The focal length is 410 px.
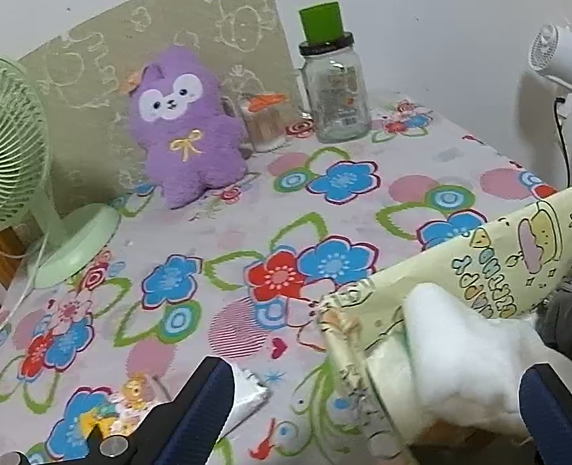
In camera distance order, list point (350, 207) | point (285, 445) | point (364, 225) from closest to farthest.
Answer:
point (285, 445)
point (364, 225)
point (350, 207)

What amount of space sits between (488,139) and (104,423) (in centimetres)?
82.2

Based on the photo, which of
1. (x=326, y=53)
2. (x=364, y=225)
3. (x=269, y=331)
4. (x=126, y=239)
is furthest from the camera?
(x=126, y=239)

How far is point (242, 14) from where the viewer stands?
1.851 feet

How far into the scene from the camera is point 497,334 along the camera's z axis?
0.161 meters

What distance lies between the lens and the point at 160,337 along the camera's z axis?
0.355 meters

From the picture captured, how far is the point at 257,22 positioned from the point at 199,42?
9.3 centimetres

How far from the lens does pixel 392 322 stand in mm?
201

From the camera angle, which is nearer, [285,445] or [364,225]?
[285,445]

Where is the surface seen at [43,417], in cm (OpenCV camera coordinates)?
(-24.4, 16.8, 31.8)

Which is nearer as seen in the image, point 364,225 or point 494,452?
point 494,452

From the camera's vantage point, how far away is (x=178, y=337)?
34.8cm

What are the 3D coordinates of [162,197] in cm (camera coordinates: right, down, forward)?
(-18.5, -5.3, 59.4)

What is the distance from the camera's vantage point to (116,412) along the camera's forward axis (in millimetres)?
270

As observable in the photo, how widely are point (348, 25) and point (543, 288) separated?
1.767ft

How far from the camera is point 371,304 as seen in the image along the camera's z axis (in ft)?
0.629

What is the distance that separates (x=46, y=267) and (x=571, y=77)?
868 millimetres

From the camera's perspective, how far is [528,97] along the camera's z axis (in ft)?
2.397

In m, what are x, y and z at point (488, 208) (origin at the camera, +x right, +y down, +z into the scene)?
(0.190, -0.024, 0.355)

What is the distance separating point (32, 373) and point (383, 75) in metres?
0.673

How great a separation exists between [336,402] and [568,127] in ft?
2.181

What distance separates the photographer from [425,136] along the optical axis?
502 millimetres

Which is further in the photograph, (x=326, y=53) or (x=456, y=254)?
(x=326, y=53)
